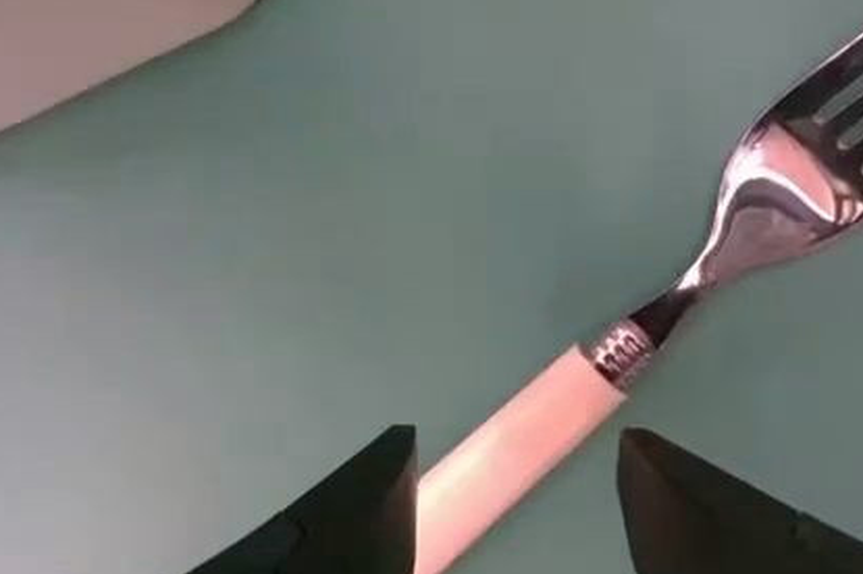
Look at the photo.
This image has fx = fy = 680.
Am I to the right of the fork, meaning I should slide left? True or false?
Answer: False.
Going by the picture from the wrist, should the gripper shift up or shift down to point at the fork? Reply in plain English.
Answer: To point straight at the fork, the robot's hand shifts in its camera picture up.
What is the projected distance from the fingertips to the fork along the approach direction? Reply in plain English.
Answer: Ignoring sideways offset, the fork is ahead of the fingertips along the approach axis by 0.2 in.
